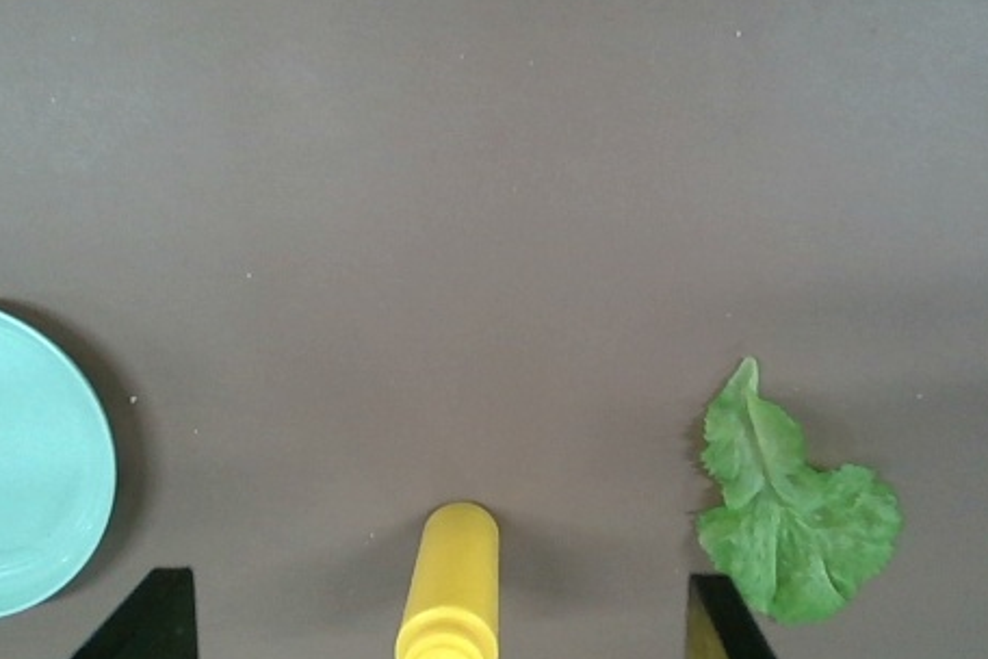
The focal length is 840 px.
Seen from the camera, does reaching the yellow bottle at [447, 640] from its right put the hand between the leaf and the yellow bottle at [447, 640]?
Yes
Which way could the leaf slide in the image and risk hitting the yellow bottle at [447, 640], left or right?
Left
